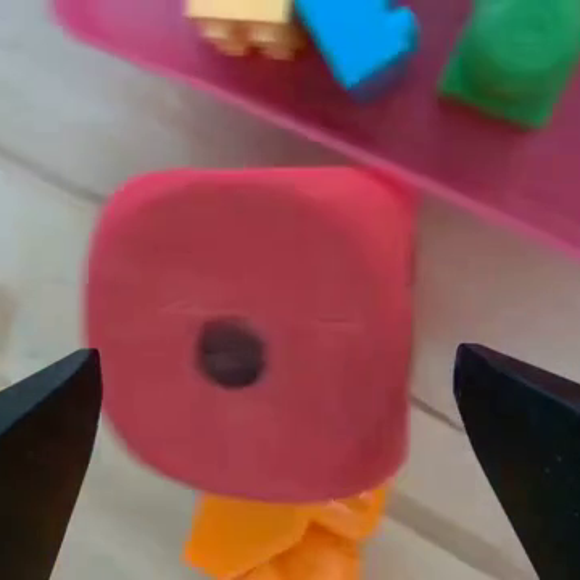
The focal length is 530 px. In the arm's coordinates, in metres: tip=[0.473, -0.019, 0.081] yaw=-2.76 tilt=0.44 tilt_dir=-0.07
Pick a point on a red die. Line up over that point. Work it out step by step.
Red die: pixel (247, 329)
Where the gripper would land: (302, 368)
Offset right in the image: about -0.013 m
Offset up in the image: about 0.007 m
Image right, in the arm's axes = (cos(yaw), sin(yaw)) = (cos(-2.76), sin(-2.76)) = (-0.928, -0.372)
Image up, in the arm's axes = (-sin(yaw), cos(yaw)) = (0.372, -0.928)
Move = offset right * image right + offset up * image up = -0.013 * (-0.928, -0.372) + 0.007 * (0.372, -0.928) = (0.015, -0.002) m
New position = tip + move = (0.473, -0.019) + (0.015, -0.002) = (0.488, -0.021) m
Length of the move = sqrt(0.015^2 + (-0.002)^2) = 0.015 m
Lined up before the move (within 0.02 m)? 0.015 < 0.02, so yes
